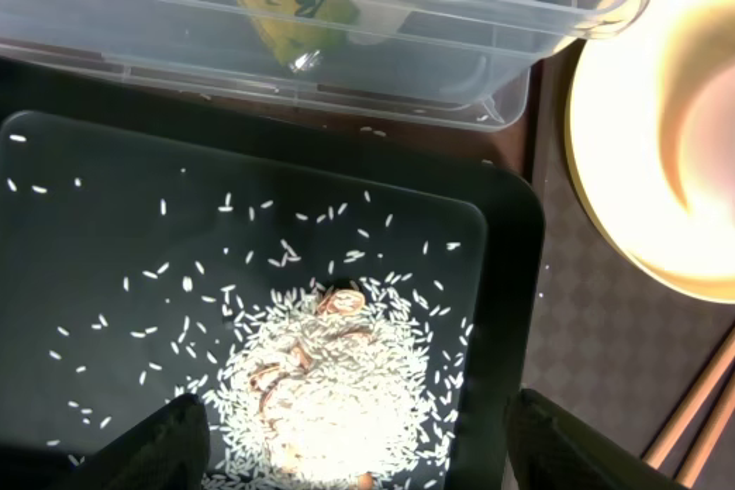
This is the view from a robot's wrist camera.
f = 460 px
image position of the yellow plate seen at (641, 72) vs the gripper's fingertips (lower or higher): Higher.
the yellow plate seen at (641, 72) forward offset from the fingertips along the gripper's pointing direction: 20.3 centimetres.
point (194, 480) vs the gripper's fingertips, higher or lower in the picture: Lower.
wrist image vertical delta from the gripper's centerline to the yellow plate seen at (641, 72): Up: 5.2 centimetres.
